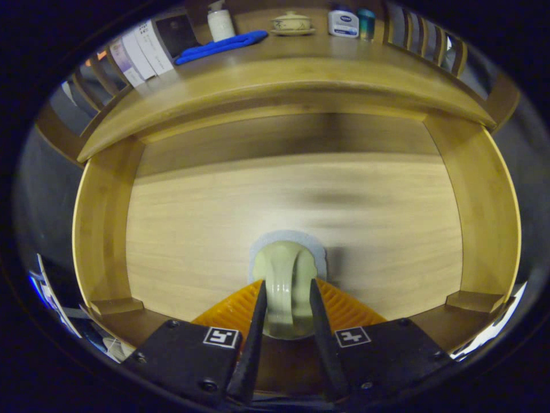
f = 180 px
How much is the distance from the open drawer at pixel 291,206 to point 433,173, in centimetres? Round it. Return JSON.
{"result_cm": 19}
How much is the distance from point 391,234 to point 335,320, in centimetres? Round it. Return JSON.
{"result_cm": 13}
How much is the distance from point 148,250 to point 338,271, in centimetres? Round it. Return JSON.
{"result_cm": 25}
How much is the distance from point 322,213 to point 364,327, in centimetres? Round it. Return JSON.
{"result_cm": 14}
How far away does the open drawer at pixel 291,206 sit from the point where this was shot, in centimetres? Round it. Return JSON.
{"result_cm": 19}
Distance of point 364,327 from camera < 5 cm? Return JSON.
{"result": false}
